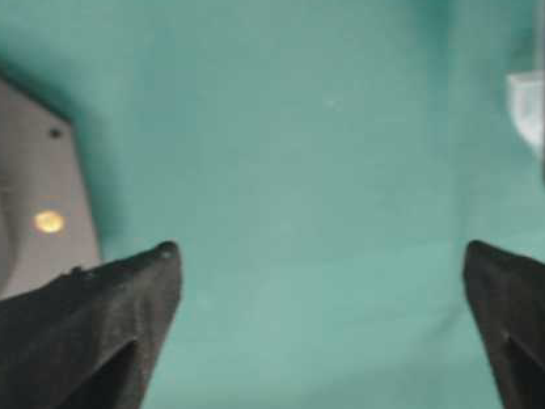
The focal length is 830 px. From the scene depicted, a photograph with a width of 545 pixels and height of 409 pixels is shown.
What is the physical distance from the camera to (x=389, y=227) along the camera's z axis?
0.426m

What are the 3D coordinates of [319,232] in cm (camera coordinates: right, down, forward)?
(2.4, 1.4, 42.6)

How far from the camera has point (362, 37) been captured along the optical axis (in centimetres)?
37.9

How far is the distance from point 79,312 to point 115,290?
0.044 ft

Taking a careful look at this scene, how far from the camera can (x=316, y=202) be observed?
41.7cm

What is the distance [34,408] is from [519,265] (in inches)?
3.14

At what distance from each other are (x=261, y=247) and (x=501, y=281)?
0.970 feet

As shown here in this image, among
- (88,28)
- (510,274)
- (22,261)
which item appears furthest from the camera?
(22,261)

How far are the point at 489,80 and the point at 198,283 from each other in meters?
0.178

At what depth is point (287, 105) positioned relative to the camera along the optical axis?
39.3 centimetres

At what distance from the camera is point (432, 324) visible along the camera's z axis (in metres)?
0.457

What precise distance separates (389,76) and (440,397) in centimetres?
20.2

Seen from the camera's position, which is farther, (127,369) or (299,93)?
(299,93)

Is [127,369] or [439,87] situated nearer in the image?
[127,369]

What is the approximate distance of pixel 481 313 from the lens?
0.495ft

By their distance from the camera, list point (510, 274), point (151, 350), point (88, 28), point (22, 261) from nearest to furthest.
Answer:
point (510, 274) → point (151, 350) → point (88, 28) → point (22, 261)

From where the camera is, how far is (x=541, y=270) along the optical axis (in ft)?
0.442

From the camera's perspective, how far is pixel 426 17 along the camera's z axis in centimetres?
37.7

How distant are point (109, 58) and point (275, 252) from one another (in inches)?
5.00

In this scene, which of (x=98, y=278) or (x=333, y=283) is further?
(x=333, y=283)

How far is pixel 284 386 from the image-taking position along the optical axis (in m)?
0.472

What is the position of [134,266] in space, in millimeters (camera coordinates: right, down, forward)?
(-24, 11, 146)

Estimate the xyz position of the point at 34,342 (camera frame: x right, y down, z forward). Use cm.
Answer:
(-3.0, 1.8, 10.8)
